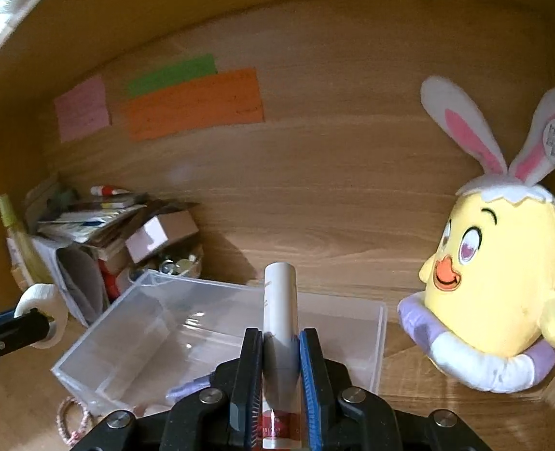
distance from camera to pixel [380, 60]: 25.2 centimeters
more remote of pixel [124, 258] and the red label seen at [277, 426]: Pixel [124, 258]
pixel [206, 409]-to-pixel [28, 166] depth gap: 35.9 centimeters
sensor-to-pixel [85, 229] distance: 31.7 centimeters
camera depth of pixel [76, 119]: 39.7 centimeters
